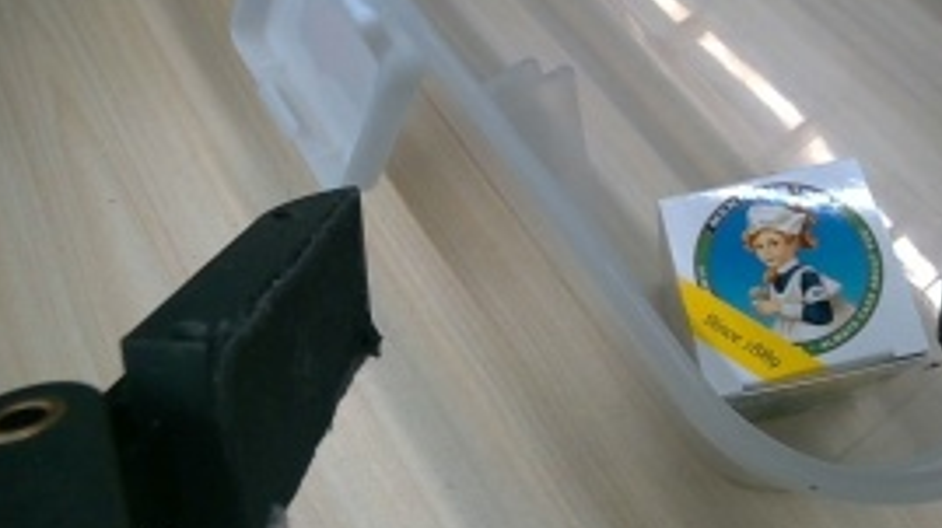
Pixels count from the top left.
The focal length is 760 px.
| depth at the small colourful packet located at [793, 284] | 15.5 cm. |
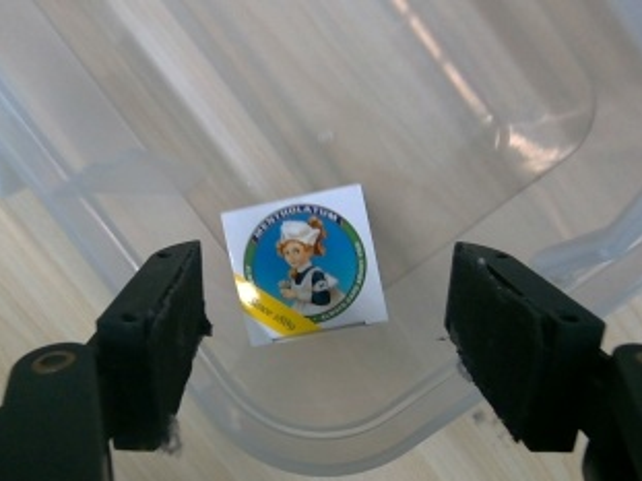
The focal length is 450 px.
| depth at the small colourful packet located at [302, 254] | 14.0 cm. |
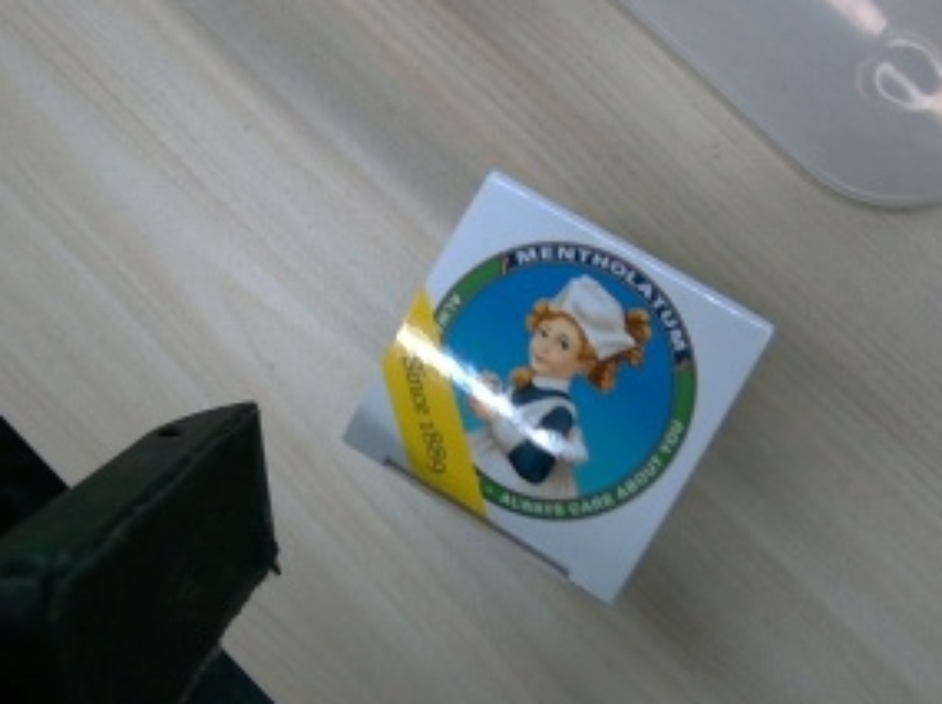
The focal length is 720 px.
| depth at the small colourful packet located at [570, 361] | 9.7 cm. |
